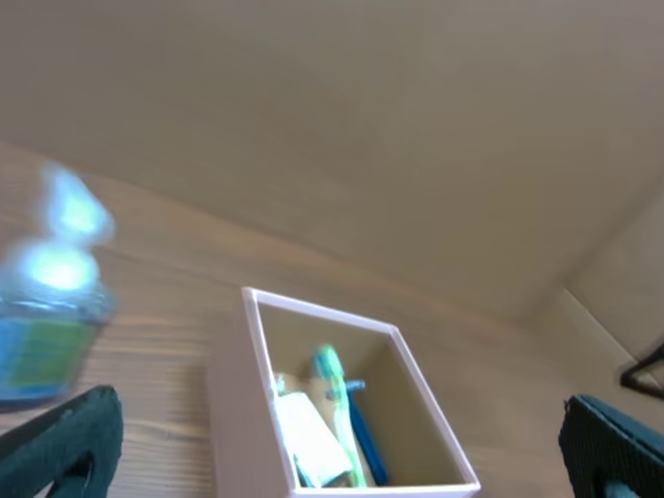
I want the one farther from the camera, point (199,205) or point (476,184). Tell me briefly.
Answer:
Out of point (199,205) and point (476,184), the one further from the camera is point (476,184).
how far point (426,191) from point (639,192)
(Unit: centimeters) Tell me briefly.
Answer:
Point (426,191) and point (639,192) sit about 53.2 cm from each other.
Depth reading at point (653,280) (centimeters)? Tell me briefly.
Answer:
The camera sees point (653,280) at a depth of 95.8 cm.
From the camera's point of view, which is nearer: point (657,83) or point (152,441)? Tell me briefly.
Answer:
Looking at point (657,83) and point (152,441), what sits nearer the lens is point (152,441).
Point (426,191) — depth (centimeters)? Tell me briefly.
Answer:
The depth of point (426,191) is 78.8 cm.
